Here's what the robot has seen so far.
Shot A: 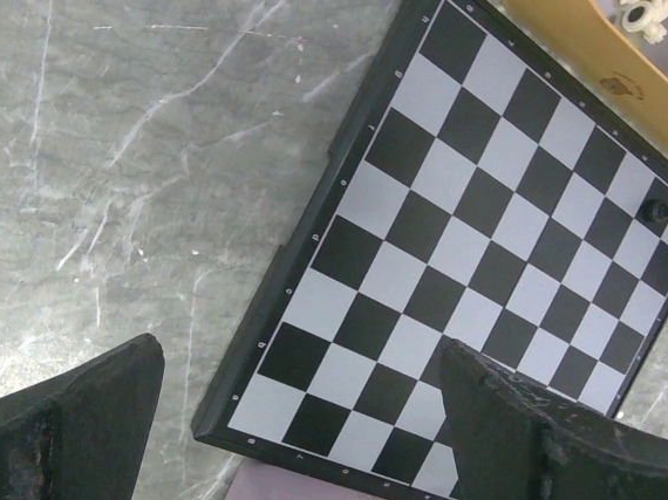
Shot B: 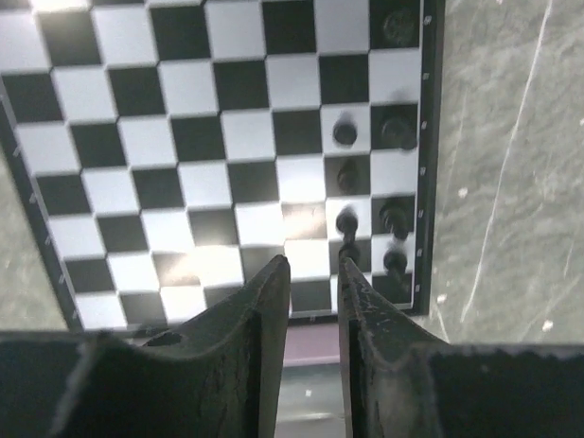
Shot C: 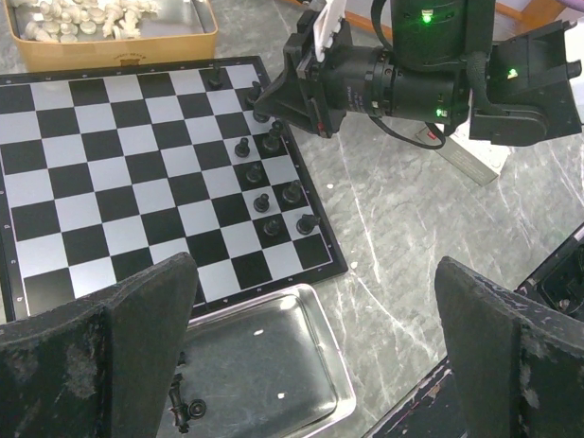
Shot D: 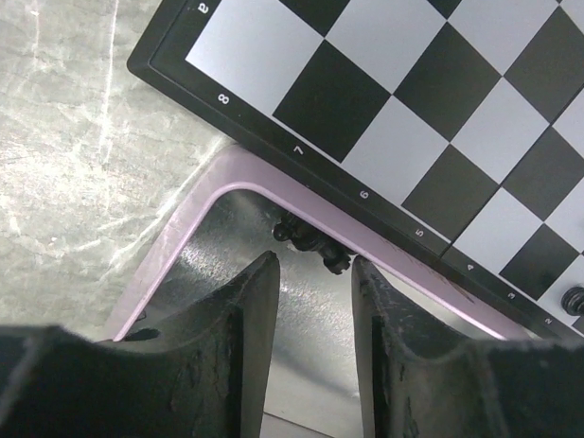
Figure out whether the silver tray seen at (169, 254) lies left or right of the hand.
Left
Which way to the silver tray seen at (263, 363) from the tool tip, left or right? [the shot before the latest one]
Left
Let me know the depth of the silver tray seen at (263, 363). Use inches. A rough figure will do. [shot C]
14 inches
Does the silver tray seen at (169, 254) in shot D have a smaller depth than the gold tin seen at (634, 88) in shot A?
Yes
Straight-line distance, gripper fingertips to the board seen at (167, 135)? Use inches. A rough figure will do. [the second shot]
6 inches
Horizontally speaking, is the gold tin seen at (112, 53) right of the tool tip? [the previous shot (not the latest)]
No
